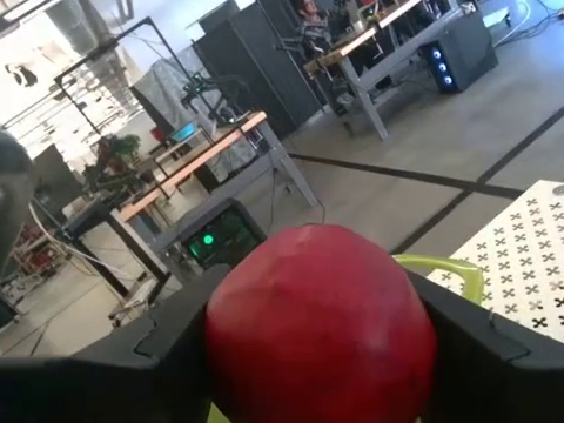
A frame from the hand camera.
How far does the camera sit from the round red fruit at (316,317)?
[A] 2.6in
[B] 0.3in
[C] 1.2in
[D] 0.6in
A
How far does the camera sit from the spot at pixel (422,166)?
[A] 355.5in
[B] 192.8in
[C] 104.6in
C
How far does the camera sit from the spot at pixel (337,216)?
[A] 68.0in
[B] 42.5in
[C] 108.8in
C
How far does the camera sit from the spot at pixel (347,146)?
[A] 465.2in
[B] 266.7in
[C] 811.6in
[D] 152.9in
D
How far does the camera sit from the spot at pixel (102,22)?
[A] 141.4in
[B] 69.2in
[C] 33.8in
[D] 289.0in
A
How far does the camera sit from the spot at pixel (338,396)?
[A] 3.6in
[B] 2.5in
B
